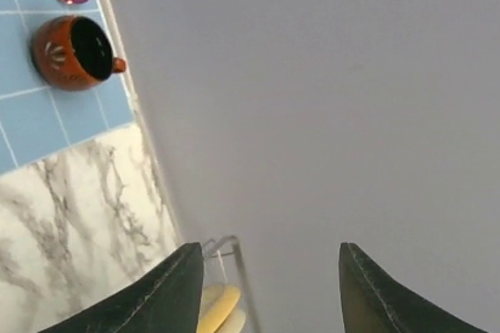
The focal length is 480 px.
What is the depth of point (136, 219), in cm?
66.9
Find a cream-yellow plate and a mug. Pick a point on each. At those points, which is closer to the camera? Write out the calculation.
Cream-yellow plate: pixel (219, 300), depth ≈ 44.2 cm
Mug: pixel (71, 48), depth ≈ 49.9 cm
Depths: 44.2 < 49.9
Closer to the camera: cream-yellow plate
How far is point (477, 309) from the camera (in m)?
0.689
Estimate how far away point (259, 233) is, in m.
0.749
